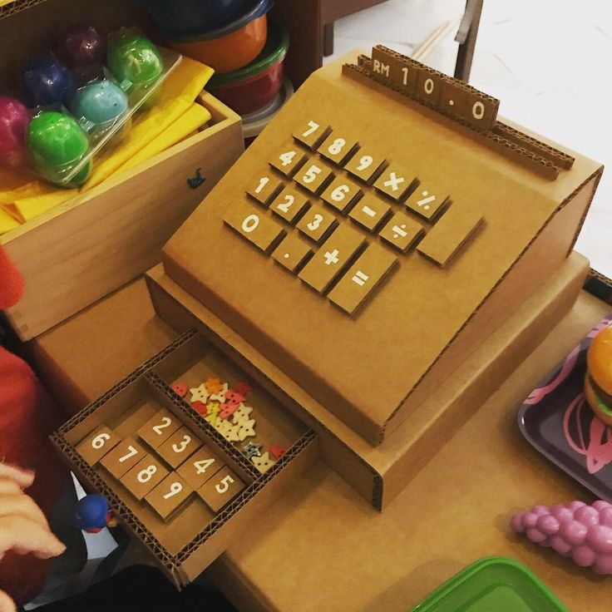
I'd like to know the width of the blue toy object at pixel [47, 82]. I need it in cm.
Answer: Approx. 4.8 cm
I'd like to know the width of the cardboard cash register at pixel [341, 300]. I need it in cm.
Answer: Approx. 29.2 cm
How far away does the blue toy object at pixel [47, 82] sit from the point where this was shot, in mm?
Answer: Approx. 947 mm
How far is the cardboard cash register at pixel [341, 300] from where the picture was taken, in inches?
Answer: Approx. 33.3 in
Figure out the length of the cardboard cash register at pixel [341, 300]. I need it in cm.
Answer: Approx. 48.0 cm
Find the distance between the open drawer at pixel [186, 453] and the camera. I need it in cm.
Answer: Approx. 87.3 cm
